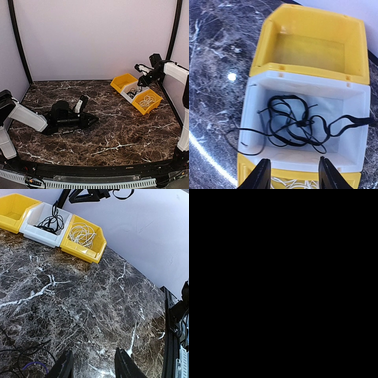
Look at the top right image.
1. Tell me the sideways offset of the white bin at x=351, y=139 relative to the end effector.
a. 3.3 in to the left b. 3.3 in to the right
b.
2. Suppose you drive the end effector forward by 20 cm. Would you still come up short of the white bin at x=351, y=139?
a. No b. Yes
a.
